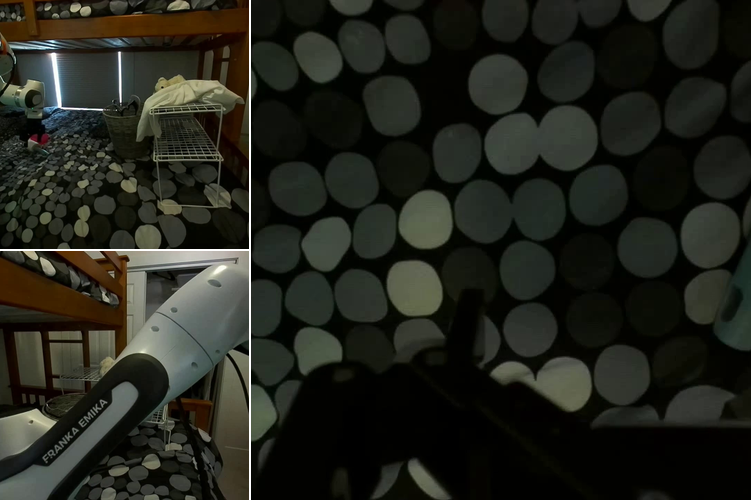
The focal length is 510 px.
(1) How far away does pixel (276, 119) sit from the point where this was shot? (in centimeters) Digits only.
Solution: 25.4
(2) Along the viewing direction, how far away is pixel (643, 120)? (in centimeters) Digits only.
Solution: 23.6
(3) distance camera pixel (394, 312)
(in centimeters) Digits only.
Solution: 26.8
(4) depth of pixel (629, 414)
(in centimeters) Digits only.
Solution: 25.9
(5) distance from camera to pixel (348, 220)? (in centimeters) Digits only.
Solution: 26.3
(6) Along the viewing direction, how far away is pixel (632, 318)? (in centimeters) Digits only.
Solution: 25.5
